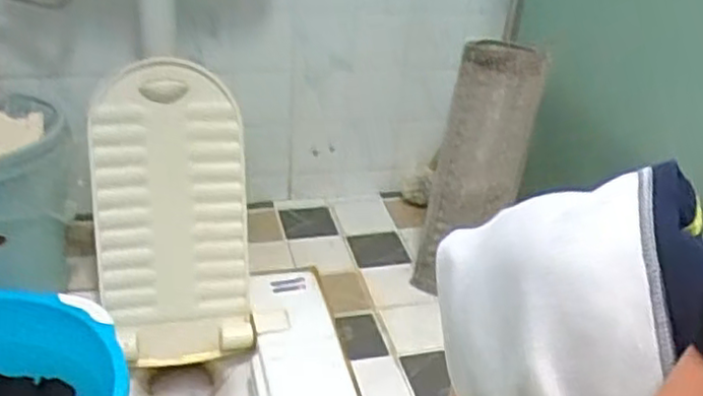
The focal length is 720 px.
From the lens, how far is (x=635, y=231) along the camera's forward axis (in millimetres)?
423

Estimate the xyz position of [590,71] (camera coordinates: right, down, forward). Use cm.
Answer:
(33.3, -17.6, 100.7)

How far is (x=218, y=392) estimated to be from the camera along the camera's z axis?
1182 millimetres

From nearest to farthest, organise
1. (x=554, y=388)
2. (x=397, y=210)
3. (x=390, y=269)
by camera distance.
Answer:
(x=554, y=388) → (x=390, y=269) → (x=397, y=210)

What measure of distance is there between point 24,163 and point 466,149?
615 mm

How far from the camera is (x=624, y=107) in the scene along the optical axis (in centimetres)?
107.6

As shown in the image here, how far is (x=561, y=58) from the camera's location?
3.258 feet

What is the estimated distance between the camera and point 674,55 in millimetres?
991

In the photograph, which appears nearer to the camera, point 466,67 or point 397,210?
point 466,67

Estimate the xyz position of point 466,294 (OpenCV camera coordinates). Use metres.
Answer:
(0.075, 0.063, 0.471)

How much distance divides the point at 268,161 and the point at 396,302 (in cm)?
40.5

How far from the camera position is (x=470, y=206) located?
3.732 feet

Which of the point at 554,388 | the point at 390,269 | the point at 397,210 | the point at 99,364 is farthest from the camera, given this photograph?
the point at 397,210

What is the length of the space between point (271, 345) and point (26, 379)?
1.072 ft

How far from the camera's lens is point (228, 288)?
1.098 metres

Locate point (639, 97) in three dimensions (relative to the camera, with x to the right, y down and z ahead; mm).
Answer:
(426, -148, 1071)

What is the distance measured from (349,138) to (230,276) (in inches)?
17.75

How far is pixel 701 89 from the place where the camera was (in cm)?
108.0

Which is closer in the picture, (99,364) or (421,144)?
(99,364)

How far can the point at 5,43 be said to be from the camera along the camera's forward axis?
1.155 meters

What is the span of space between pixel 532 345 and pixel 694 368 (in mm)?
119

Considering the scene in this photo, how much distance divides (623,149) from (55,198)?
856 millimetres

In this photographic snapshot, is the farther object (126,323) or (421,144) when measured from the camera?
(421,144)
